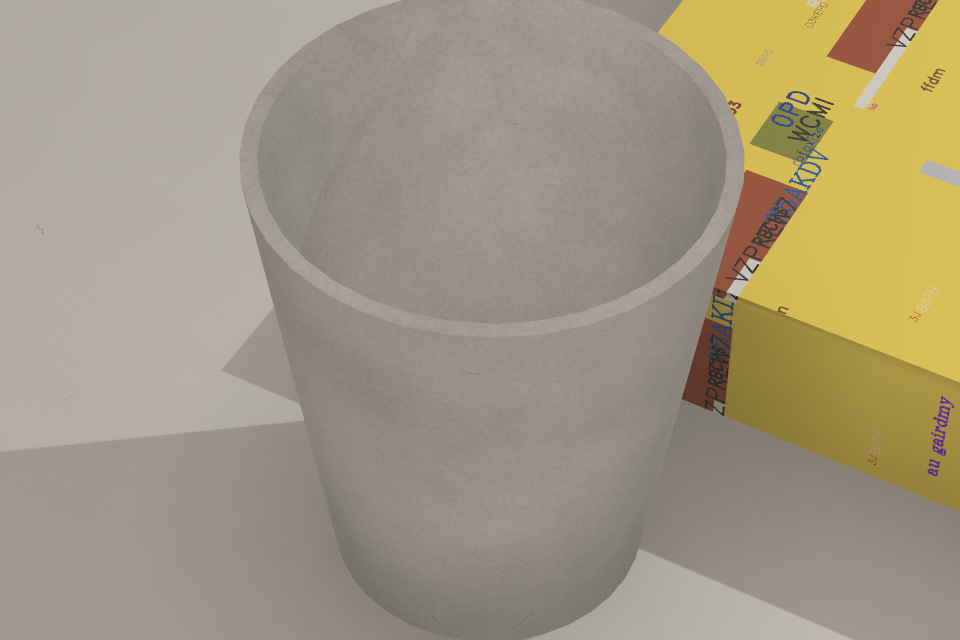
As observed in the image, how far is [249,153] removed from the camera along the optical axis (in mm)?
468

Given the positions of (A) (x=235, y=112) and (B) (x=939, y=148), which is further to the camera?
(A) (x=235, y=112)

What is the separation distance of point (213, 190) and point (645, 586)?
0.137 metres

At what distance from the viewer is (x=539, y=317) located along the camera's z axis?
0.538 m

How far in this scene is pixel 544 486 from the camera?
0.477 m

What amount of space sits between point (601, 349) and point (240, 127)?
0.605 feet

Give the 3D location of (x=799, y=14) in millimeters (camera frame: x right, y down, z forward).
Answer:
(67, -64, 589)

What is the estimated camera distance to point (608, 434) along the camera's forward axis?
0.472 metres

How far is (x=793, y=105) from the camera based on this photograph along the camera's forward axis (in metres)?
0.569

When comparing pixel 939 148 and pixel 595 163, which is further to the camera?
pixel 939 148

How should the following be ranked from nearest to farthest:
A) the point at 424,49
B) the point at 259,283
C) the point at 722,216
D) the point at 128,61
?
the point at 722,216 < the point at 424,49 < the point at 259,283 < the point at 128,61

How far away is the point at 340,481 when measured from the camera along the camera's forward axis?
0.497 m

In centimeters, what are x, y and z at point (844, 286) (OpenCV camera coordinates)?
(6.9, -0.6, 53.5)

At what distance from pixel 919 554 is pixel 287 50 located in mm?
191

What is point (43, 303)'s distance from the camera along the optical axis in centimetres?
57.7

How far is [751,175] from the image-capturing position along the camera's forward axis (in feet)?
1.822

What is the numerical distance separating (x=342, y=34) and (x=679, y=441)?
4.54 inches
